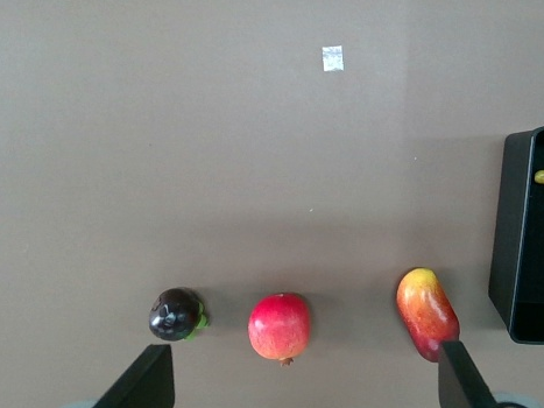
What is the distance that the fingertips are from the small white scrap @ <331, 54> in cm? About 44.2cm.
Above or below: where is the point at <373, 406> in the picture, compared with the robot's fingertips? Below.
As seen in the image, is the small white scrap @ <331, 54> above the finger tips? Yes.
